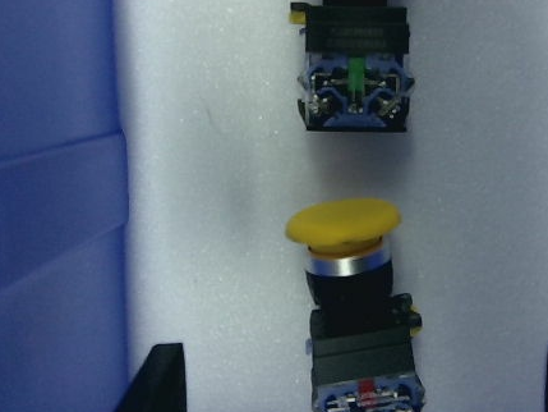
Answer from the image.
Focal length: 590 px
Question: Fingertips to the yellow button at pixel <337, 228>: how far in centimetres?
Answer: 5 centimetres

